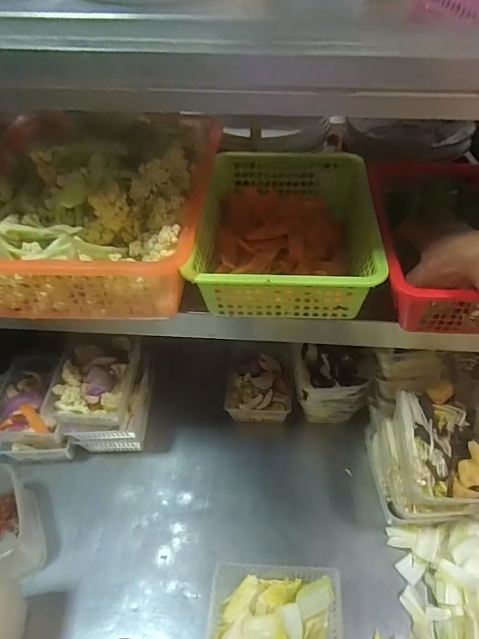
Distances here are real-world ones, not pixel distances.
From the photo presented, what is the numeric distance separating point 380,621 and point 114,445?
47.9cm

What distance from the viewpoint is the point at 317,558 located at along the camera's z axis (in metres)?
0.584

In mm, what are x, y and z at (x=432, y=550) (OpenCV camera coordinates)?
(281, 334, 569)

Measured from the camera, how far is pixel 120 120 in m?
0.593

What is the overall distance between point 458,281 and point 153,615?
22.05 inches

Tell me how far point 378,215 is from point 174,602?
565 millimetres

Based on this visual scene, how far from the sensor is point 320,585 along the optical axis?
1.597 feet

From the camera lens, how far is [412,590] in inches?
21.16

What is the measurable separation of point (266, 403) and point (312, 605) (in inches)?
12.93

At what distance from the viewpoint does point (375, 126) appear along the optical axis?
77.2cm

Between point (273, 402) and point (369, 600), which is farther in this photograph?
point (273, 402)

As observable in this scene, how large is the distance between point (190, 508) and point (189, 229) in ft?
1.448

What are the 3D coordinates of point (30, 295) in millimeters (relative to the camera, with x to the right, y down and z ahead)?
(-210, -21, 461)

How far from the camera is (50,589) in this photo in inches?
22.49

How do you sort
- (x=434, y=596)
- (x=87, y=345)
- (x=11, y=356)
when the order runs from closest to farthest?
(x=434, y=596) → (x=87, y=345) → (x=11, y=356)

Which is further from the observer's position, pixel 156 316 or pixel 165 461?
pixel 165 461

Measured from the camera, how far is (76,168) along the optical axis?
0.473 meters

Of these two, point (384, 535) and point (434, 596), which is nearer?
point (434, 596)

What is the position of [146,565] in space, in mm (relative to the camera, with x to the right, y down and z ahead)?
(-134, 354, 594)

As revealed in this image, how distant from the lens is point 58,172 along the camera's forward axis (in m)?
0.469

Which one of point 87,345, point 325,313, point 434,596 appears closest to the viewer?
point 325,313

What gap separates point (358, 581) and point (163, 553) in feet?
0.936

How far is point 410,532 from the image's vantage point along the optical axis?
23.02 inches
